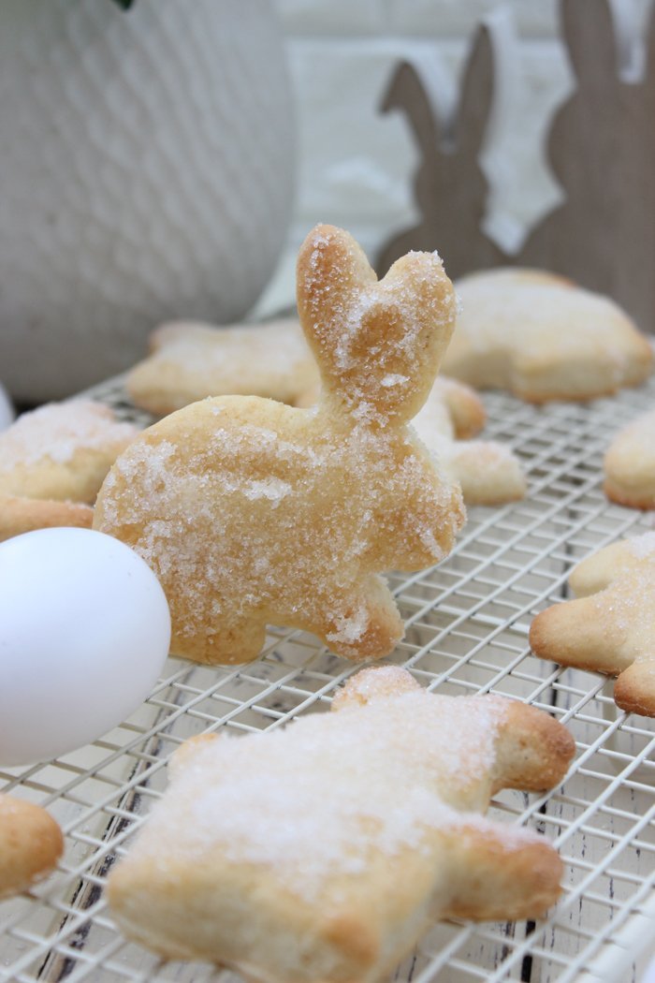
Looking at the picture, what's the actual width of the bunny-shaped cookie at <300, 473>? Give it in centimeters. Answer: 6.7 cm.
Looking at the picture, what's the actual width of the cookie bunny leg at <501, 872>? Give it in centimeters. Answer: 1.8 cm.
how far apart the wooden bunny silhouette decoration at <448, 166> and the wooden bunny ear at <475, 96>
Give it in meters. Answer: 0.031 m.
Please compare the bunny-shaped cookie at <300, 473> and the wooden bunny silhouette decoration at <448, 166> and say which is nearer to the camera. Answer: The bunny-shaped cookie.
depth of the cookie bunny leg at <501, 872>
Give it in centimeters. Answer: 34.5 cm.
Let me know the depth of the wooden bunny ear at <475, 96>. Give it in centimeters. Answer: 67.0 cm.
